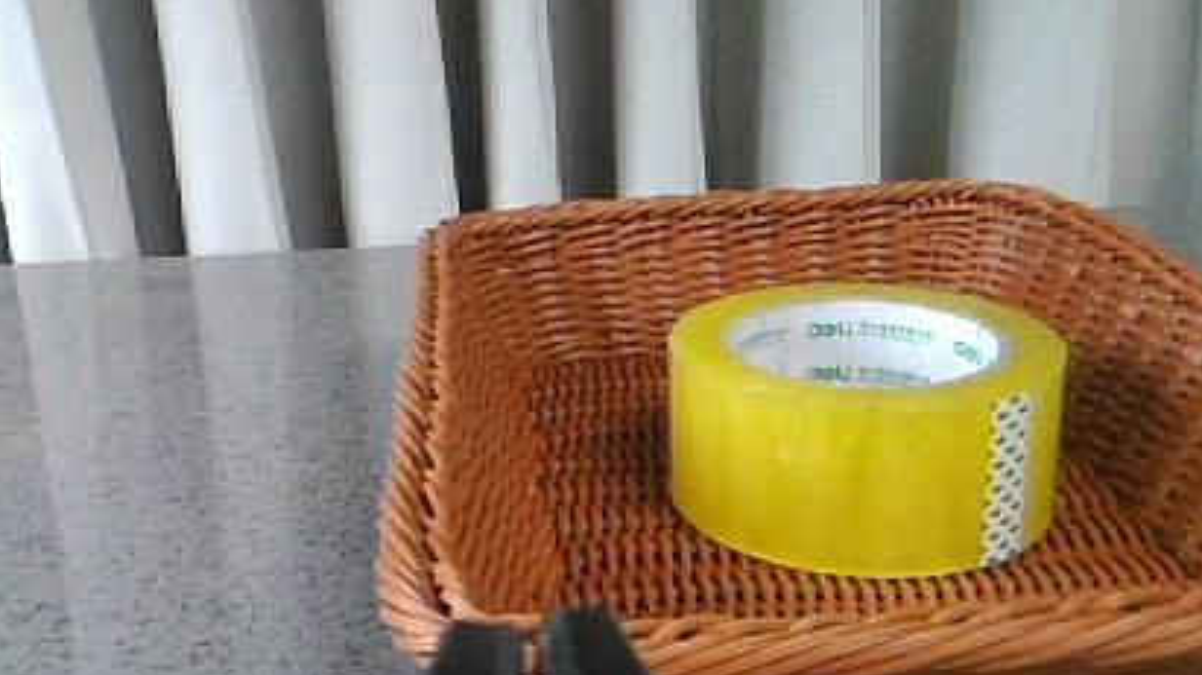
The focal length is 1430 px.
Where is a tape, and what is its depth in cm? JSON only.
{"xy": [864, 428], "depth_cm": 37.3}
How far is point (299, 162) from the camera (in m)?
0.792
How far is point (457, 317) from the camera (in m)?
0.469
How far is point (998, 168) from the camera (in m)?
0.789
